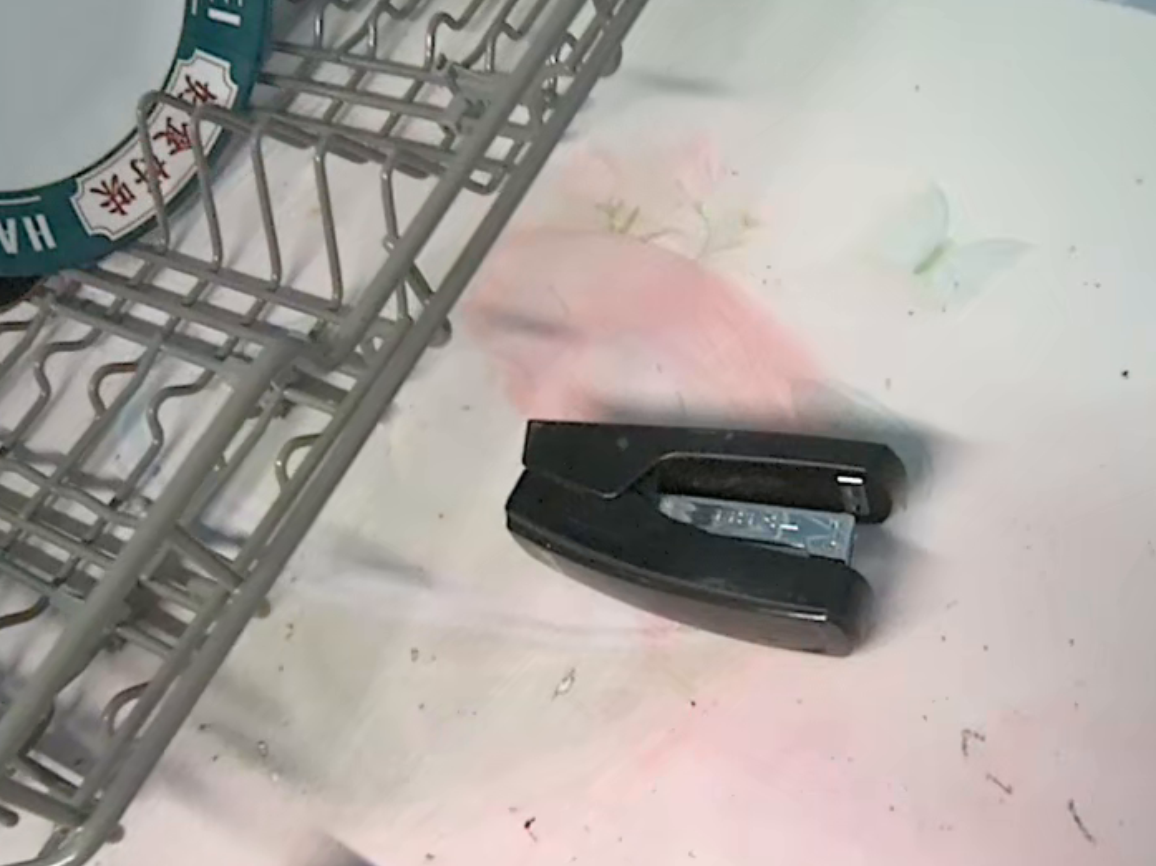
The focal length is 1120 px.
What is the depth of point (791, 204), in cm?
36.8
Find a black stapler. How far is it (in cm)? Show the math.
Position in the image: (700, 523)
Edge pixels: (512, 489), (851, 549)
Size in the image = sqrt((851 - 512)**2 + (549 - 489)**2) = 344 px
True size ~ 9.2 cm
Depth = focal length * true size / size in the image = 1120 * 9.2 / 344 = 30.0 cm
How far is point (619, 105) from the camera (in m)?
0.407
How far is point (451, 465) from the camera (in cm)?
34.6
